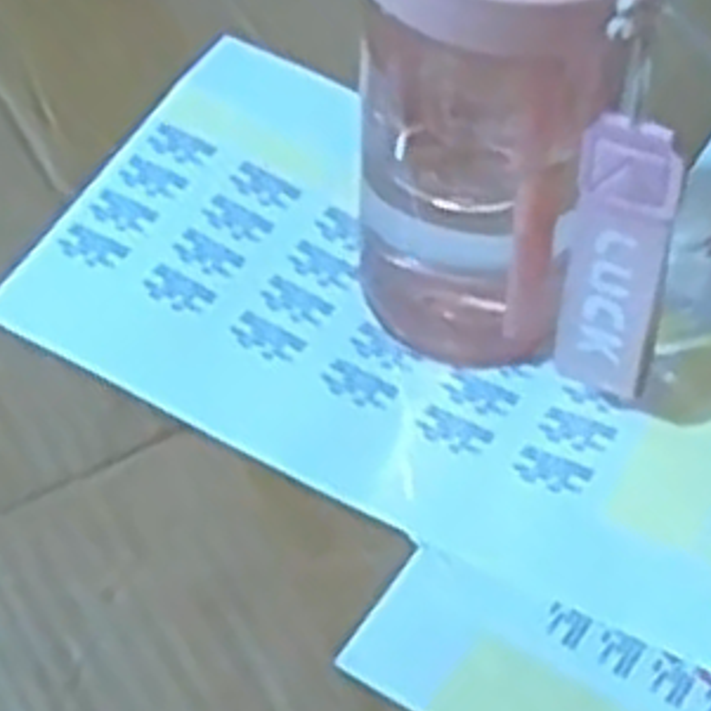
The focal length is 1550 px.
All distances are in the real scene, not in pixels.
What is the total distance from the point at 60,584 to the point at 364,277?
13.3 cm

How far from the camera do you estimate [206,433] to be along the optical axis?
0.467 metres

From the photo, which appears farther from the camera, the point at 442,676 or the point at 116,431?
the point at 116,431

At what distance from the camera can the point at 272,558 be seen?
439 mm

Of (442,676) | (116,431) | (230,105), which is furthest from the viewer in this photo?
(230,105)

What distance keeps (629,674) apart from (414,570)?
2.60 inches

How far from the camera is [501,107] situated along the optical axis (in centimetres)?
41.0

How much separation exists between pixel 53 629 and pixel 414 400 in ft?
0.401

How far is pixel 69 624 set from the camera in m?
0.434

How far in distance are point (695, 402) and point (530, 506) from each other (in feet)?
0.196

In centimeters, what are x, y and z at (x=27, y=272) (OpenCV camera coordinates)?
(-10.2, -2.6, 49.8)

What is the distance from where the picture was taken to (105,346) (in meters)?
0.481

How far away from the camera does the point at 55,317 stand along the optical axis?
1.604ft

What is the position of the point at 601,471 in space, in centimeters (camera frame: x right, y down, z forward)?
(7.2, 3.4, 44.7)

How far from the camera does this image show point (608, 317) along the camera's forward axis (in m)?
0.417

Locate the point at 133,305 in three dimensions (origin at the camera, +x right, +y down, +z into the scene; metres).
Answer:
(-0.068, -0.016, 0.487)

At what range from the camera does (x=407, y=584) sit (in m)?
0.432

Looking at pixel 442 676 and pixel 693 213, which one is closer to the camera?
pixel 442 676

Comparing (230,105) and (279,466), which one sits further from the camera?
(230,105)

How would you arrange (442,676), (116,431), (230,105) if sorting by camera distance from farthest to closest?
(230,105) > (116,431) > (442,676)

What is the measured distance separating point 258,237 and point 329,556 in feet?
0.382

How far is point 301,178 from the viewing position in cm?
51.3

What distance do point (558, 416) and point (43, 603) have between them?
0.512 ft
